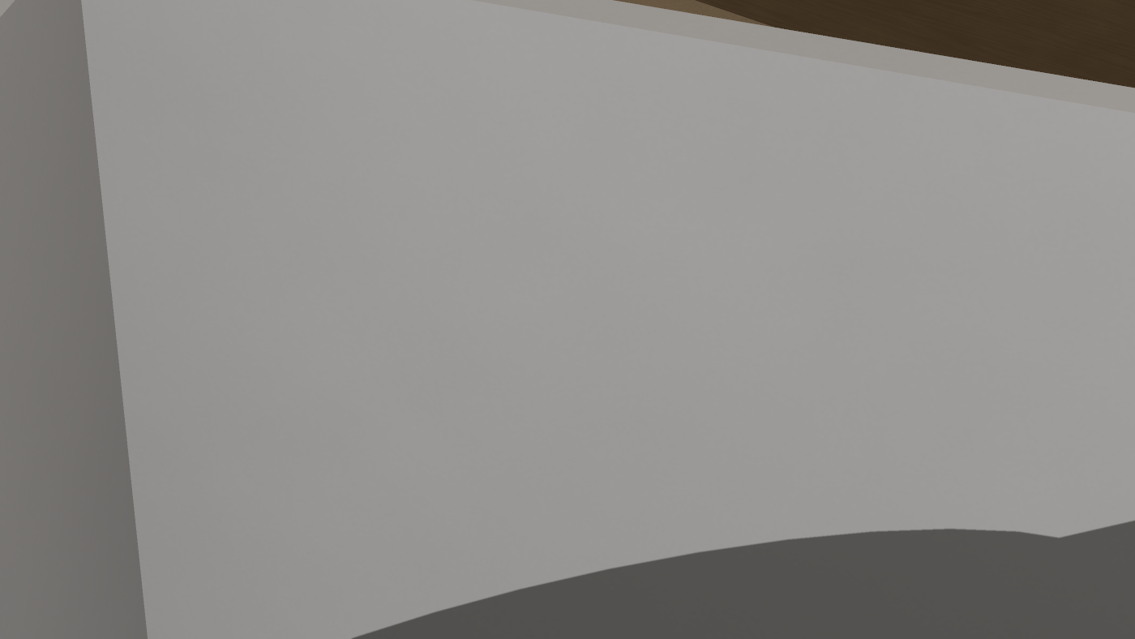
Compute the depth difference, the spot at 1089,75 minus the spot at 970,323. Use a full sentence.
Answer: Relative to the spot at 970,323, the spot at 1089,75 is further back by 211.8 cm.
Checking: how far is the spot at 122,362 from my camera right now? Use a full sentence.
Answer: The spot at 122,362 sits 41.7 cm from the camera.
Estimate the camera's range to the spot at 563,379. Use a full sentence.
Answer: The distance from the camera to the spot at 563,379 comes out to 39.4 cm.
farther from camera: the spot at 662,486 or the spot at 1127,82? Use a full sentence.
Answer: Of the spot at 662,486 and the spot at 1127,82, the one sitting further away is the spot at 1127,82.
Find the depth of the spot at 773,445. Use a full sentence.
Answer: The distance between the lens and the spot at 773,445 is 39.0 cm.
